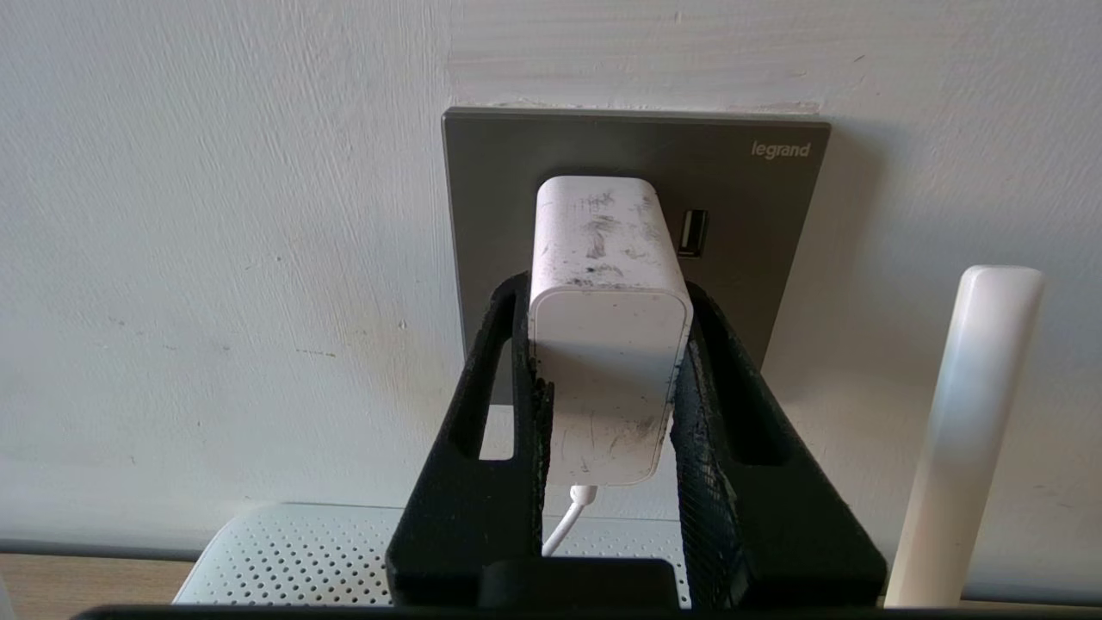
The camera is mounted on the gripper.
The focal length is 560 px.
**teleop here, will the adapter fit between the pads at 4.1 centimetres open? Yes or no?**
Yes.

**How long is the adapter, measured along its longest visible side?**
7 centimetres.

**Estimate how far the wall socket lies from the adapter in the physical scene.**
5 centimetres.

